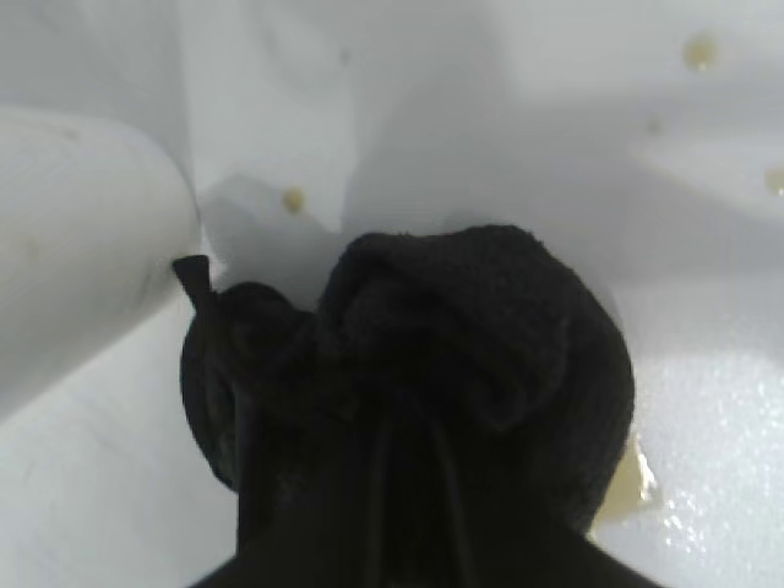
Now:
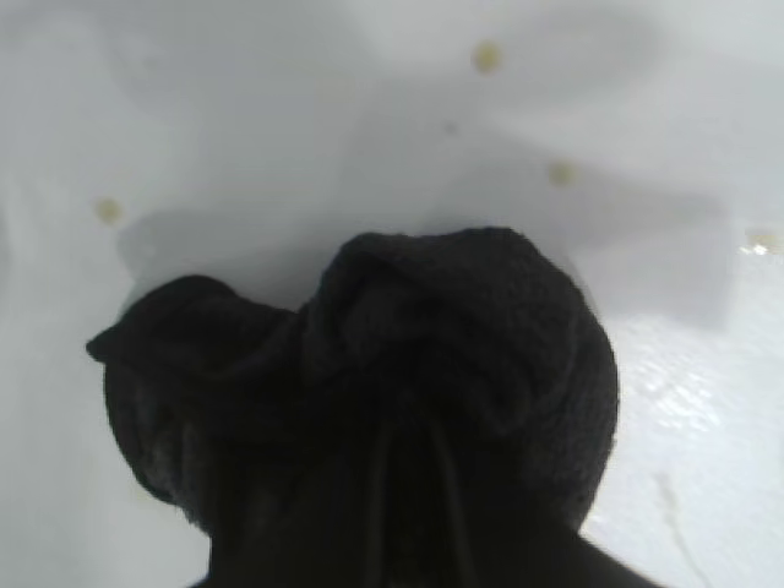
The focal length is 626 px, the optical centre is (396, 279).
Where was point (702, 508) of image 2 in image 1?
out of view
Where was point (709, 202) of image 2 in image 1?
out of view
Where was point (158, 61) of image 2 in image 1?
[356, 53]
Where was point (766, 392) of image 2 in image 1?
out of view
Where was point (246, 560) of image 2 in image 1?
on the gripper
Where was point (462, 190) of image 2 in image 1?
[656, 191]
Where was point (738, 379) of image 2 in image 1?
out of view
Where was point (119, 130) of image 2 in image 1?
[313, 118]
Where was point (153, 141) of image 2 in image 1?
[344, 130]
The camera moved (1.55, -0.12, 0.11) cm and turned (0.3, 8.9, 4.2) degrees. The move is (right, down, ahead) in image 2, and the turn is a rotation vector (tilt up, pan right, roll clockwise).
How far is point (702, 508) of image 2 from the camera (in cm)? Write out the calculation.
In image 1: out of view, so can't triangulate
Estimated depth ≈ 13.5 cm
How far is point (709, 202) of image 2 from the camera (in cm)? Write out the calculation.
In image 1: out of view, so can't triangulate
Estimated depth ≈ 11.9 cm
